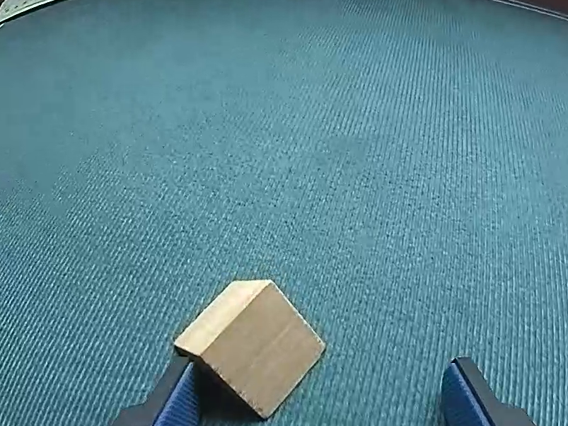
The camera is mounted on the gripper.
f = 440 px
<question>What's the distance from my viewpoint to the plain wooden wedge block in centimetres?</question>
<answer>~11.5 centimetres</answer>
<question>Find the true width of the plain wooden wedge block. [centimetres]</question>
<answer>~3.4 centimetres</answer>
<question>If I'm looking through this camera, how far away is the teal table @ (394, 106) in centimetres?</question>
<answer>~20.3 centimetres</answer>
